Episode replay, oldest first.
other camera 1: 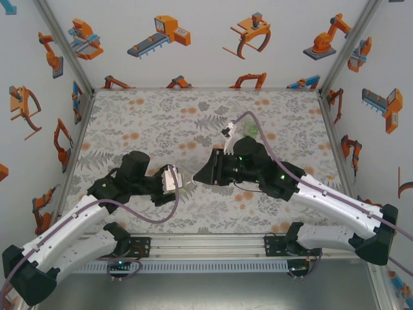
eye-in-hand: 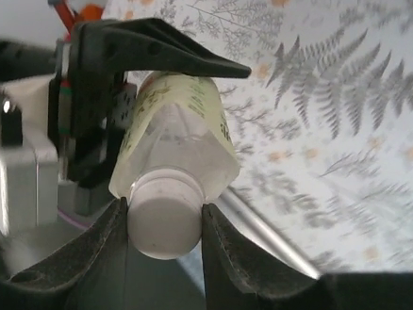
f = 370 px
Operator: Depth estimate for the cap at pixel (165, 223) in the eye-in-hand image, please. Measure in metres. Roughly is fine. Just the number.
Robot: 0.14
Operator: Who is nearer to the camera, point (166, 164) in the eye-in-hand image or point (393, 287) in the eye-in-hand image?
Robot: point (393, 287) in the eye-in-hand image
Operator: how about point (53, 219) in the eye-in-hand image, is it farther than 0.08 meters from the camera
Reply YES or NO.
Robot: YES
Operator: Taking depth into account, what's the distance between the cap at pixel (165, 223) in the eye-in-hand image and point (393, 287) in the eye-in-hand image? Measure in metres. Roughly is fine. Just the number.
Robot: 0.11
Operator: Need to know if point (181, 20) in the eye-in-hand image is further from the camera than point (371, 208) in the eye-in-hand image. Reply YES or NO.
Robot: YES
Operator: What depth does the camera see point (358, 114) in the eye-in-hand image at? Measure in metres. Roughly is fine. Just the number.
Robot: 0.36
